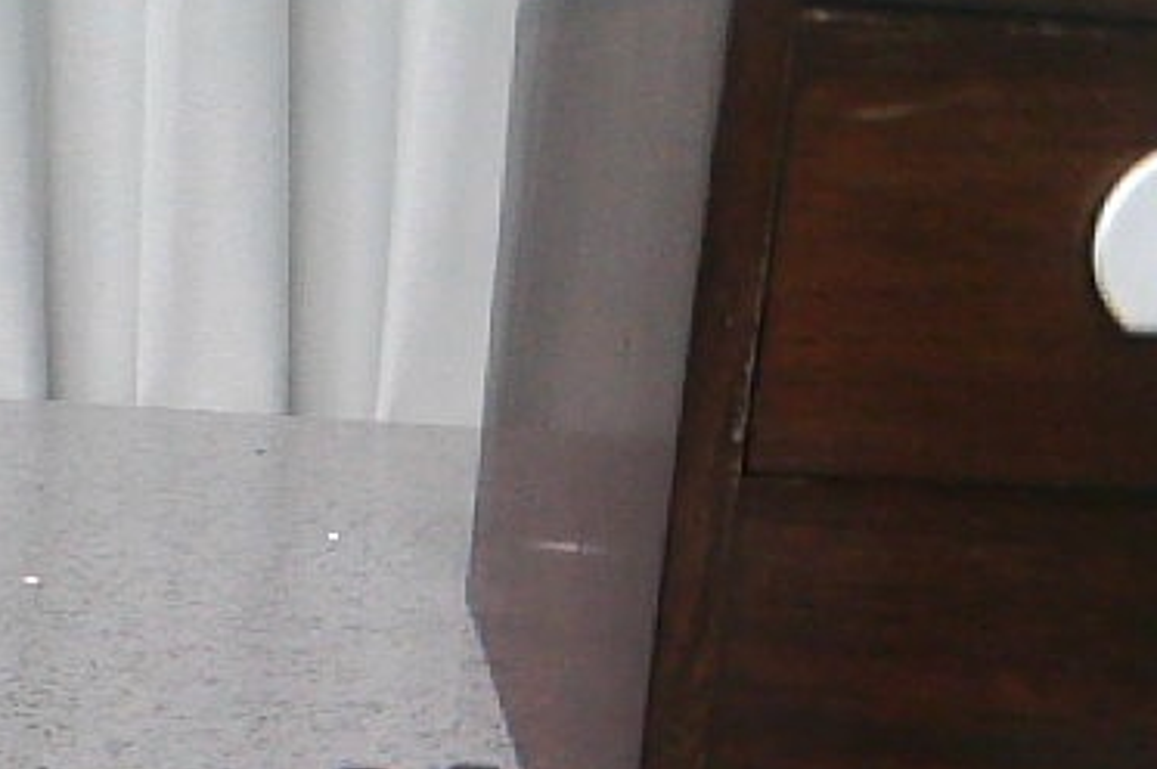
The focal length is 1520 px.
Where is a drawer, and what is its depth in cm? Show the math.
Position in the image: (944, 342)
Edge pixels: (1077, 481), (1097, 23)
Apparent size = √((1097 − 1077)² + (481 − 23)²) = 458 px
Real size ≈ 7.9 cm
Depth = focal length × real size ÷ apparent size = 1520 × 7.9 ÷ 458 = 26.2 cm
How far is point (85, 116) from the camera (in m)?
0.745
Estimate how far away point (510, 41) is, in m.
0.737
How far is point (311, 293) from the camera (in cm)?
78.1
